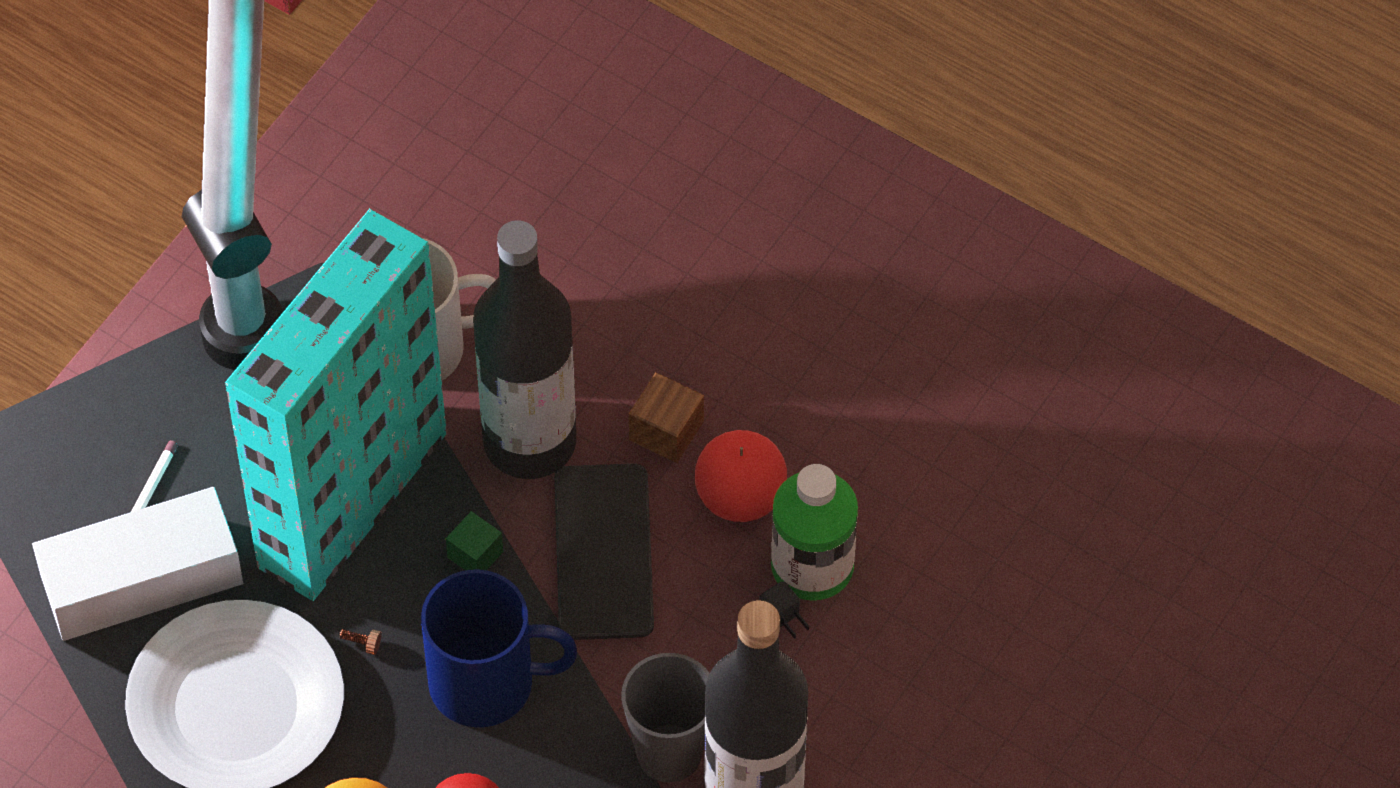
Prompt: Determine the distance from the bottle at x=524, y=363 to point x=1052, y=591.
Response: Around 0.46 m.

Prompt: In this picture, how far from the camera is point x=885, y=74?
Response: Around 4.82 m.

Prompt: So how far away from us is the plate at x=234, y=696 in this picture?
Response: Around 3.49 m.

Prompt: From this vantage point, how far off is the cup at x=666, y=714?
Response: Around 3.46 m.

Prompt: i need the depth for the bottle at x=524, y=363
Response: Around 3.44 m.

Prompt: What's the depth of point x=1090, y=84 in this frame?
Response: Around 4.82 m.

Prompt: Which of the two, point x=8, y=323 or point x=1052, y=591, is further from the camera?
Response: Point x=8, y=323.

